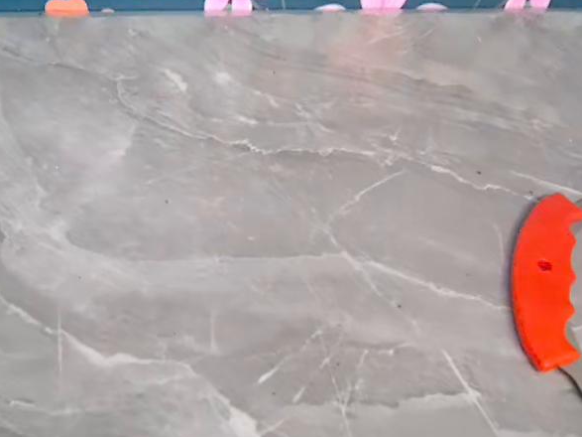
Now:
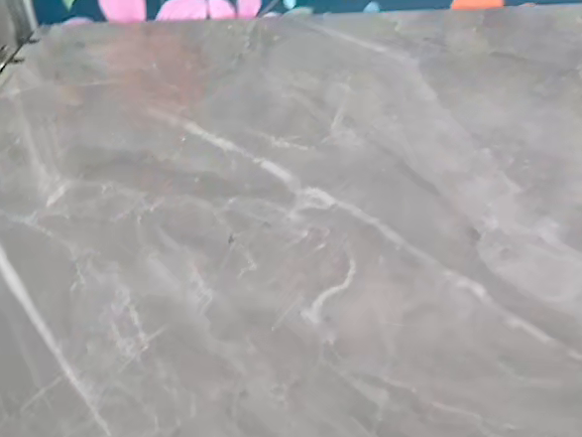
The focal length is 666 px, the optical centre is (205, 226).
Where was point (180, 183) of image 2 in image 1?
out of view
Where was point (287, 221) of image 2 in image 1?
out of view
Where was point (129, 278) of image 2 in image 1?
out of view
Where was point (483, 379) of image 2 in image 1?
out of view
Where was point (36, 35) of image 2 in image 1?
out of view
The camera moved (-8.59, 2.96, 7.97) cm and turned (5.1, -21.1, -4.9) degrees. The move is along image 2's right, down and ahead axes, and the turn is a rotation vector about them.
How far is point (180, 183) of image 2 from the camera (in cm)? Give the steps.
In image 1: out of view, so can't triangulate
Depth by eye ≈ 32.3 cm
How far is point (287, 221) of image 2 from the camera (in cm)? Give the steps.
In image 1: out of view, so can't triangulate
Depth by eye ≈ 29.0 cm
